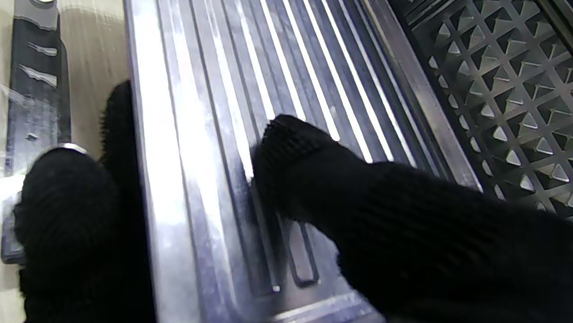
The estimated distance from the surface at <229, 42> to the surface at <163, 142> is 55 mm.
The surface at <187, 313> has a depth from the camera of 77 mm.
Taking depth into account, the surface at <480, 94> and the surface at <165, 262> are 295 mm apart.
Along the camera's viewing axis, the surface at <229, 42> is 126 mm out.
In the comparison between the surface at <321, 179> and the surface at <480, 94>, the closer to the camera is the surface at <321, 179>.
